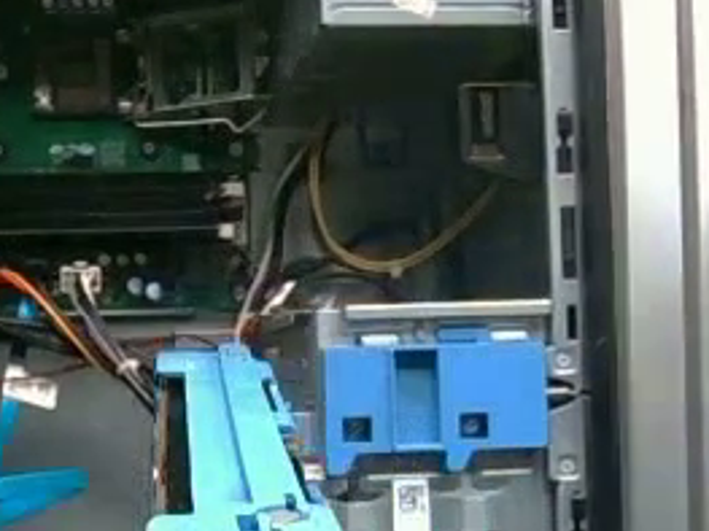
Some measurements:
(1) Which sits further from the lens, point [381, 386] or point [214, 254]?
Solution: point [214, 254]
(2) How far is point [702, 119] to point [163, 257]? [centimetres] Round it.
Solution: 30
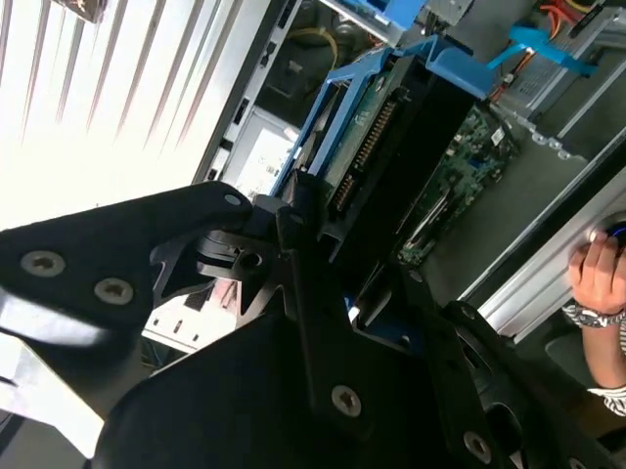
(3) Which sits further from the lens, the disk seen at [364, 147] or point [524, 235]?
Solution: point [524, 235]
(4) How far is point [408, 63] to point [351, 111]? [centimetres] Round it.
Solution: 4
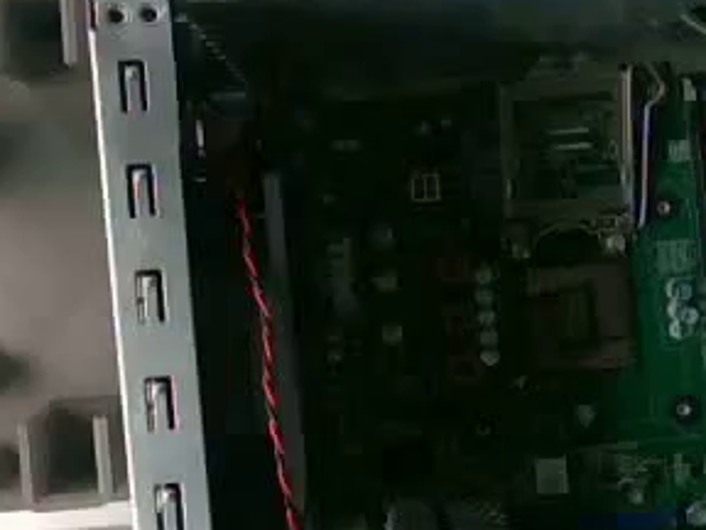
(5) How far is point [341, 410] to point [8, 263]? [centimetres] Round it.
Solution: 14
